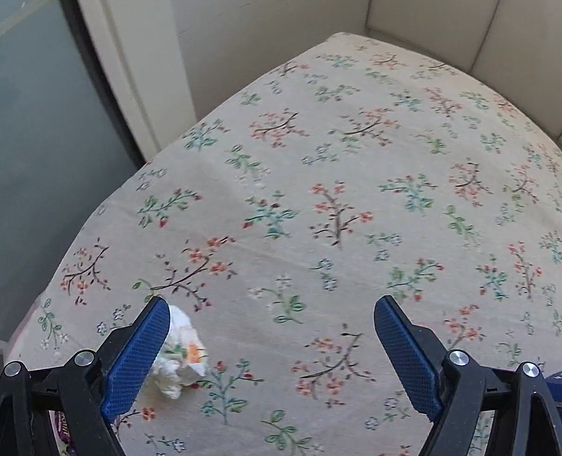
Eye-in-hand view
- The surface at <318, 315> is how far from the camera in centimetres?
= 18.7
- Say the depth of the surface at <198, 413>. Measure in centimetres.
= 15.3
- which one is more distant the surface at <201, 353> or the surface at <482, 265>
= surface at <482, 265>
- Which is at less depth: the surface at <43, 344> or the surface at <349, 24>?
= surface at <43, 344>
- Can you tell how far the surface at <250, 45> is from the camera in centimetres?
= 45.2
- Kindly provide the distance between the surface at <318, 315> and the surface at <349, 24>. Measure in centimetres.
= 88.8
